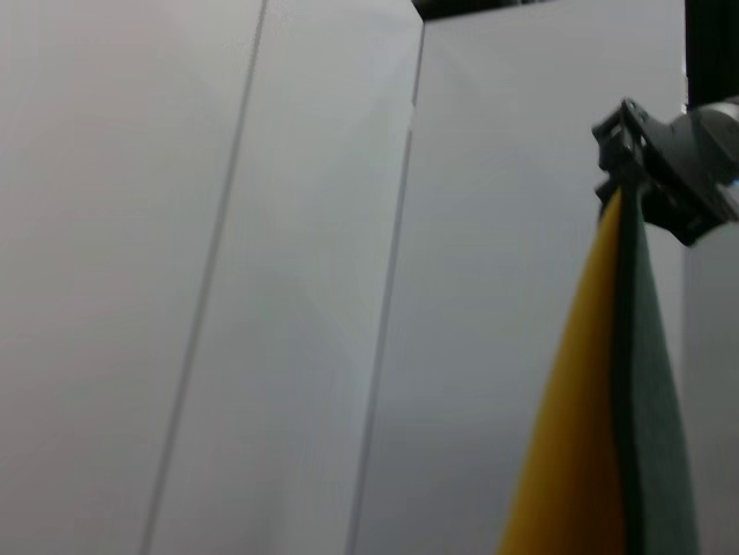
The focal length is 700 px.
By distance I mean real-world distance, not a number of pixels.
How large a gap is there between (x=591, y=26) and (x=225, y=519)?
32.97 inches

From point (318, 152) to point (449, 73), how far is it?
0.362 meters

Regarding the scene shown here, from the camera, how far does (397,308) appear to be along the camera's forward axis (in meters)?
1.002

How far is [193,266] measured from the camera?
2.124 feet

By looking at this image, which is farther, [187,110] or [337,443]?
[337,443]

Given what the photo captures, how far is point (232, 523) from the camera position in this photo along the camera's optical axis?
0.688 m

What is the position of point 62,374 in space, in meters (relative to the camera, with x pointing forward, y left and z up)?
(0.518, 0.219, -0.068)

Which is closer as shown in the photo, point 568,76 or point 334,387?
point 334,387

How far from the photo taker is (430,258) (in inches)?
39.71

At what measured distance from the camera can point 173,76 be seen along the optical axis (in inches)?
24.81

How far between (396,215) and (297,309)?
0.301m

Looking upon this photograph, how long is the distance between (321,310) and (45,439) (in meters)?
0.395

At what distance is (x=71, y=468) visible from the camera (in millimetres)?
523

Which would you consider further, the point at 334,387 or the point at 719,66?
the point at 719,66

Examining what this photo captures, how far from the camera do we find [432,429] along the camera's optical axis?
0.922 m

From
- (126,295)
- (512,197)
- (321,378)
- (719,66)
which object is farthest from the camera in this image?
(719,66)

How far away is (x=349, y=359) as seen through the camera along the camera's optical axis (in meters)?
0.909

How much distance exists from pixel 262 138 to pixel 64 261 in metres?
0.289

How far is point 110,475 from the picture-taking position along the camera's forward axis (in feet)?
1.824

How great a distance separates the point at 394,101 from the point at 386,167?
4.23 inches

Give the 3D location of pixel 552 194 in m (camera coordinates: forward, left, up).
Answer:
(0.967, -0.261, 0.119)

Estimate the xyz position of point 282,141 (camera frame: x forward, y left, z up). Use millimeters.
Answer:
(780, 89, 155)

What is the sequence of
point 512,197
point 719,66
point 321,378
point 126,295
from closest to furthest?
point 126,295
point 321,378
point 512,197
point 719,66
